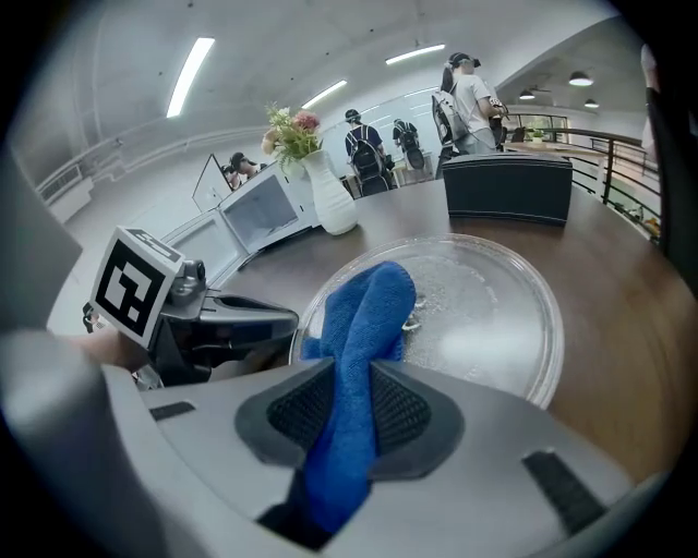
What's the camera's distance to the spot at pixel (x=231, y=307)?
5.6 inches.
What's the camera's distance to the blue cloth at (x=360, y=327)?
4.4 inches.
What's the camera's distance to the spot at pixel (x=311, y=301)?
9.3 inches.
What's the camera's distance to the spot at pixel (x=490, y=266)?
5.7 inches.
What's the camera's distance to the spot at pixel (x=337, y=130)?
144.1 inches.
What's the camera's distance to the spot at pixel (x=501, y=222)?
7.9 inches.
